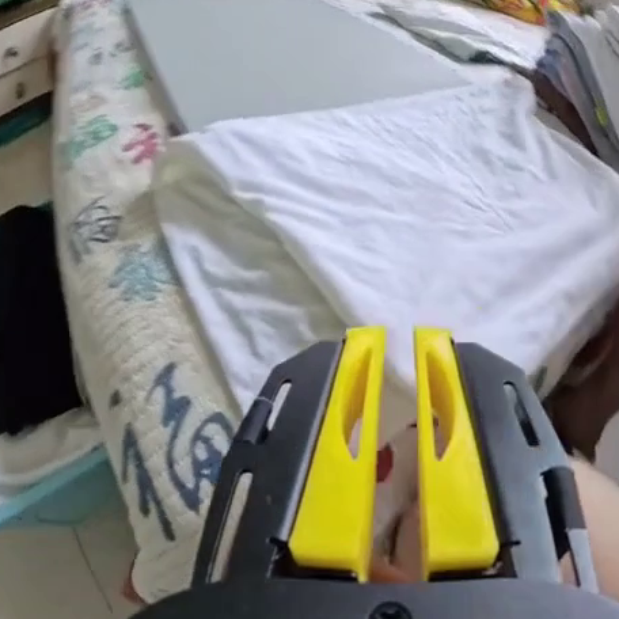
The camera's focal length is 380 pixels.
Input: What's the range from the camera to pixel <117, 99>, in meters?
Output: About 0.572 m.
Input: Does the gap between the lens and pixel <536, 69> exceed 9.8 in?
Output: yes
